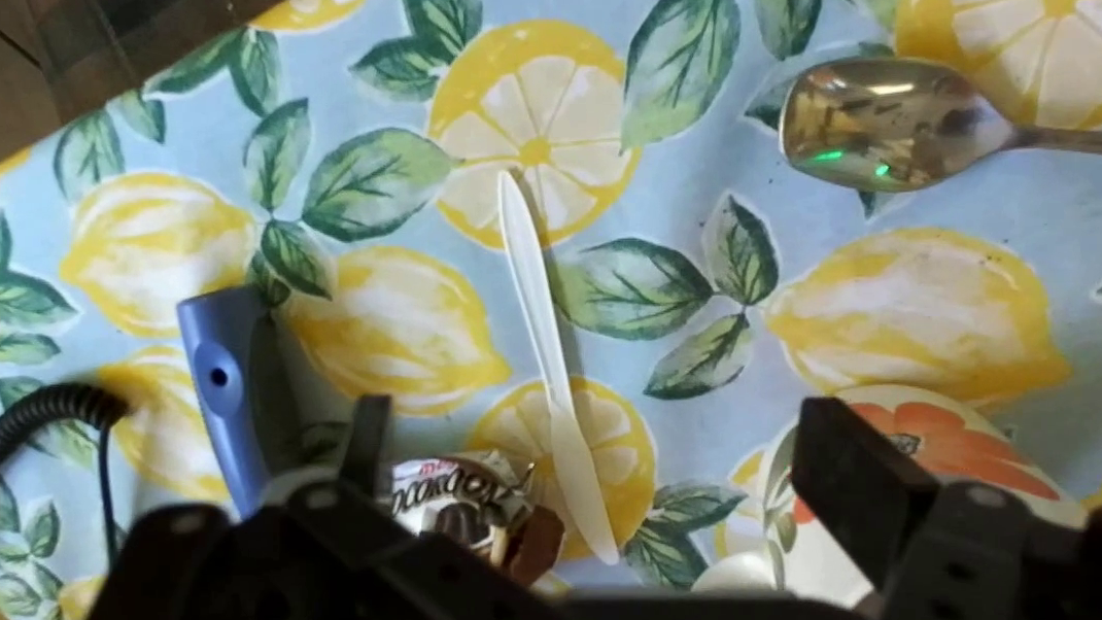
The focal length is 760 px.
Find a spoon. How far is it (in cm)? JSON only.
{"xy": [891, 124], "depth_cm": 21.2}
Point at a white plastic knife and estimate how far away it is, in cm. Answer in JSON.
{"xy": [575, 467], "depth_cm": 28.5}
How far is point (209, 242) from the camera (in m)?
0.298
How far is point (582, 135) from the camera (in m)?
0.253
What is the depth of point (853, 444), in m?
0.138
